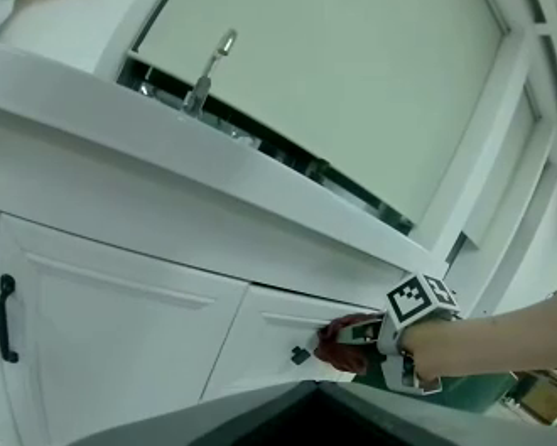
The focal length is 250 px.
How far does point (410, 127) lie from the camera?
3.695ft

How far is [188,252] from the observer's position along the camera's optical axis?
273mm

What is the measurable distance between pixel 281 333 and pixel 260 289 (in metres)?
0.10

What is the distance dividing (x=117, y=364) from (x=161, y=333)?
0.08 metres

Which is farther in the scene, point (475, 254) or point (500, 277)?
point (500, 277)

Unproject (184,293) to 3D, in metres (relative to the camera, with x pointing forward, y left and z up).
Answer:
(0.284, 0.110, -0.079)

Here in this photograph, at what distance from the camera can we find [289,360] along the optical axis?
394 millimetres

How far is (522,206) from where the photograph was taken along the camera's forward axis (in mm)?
1633

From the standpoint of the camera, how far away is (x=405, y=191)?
48.88 inches

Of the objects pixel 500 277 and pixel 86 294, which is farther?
pixel 500 277

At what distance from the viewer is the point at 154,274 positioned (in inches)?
10.42

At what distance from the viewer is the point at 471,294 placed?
175.9 centimetres

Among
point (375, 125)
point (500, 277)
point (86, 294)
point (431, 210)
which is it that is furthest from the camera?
point (500, 277)

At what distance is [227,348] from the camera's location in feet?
1.08

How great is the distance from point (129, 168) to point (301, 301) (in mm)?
275

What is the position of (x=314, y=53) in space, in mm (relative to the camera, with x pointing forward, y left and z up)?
(866, -119, 632)

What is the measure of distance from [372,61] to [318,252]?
39.46 inches

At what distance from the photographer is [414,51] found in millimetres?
1006

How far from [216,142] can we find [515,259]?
323.8 cm

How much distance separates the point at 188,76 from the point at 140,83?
195 mm

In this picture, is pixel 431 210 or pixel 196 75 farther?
pixel 431 210

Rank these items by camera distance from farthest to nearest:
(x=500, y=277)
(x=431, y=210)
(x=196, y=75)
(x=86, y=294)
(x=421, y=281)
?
(x=500, y=277)
(x=431, y=210)
(x=196, y=75)
(x=421, y=281)
(x=86, y=294)

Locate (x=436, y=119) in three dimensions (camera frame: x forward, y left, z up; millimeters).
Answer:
(1172, -813, 576)
